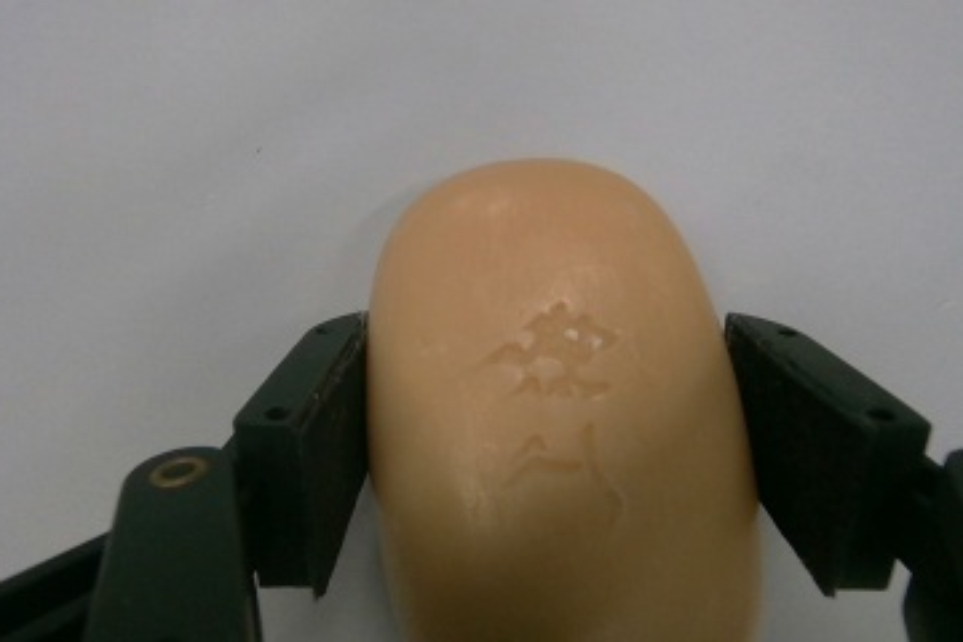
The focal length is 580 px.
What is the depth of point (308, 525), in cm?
6.8
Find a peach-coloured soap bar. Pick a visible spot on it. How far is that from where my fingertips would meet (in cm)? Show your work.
Where the fingertips would meet: pixel (536, 359), depth ≈ 11.4 cm
Peach-coloured soap bar: pixel (563, 482), depth ≈ 7.2 cm
Ahead = object depth − fingertip depth = 7.2 − 11.4 = -4.2 cm
Right of the fingertips ≈ 0.0 cm
Down from the fingertips ≈ 1.2 cm
Total distance = √(ahead² + right² + down²) = √((-4.2)² + 0.0² + 1.2²) = 4.4 cm
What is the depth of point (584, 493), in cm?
7.2
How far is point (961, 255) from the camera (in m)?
0.116
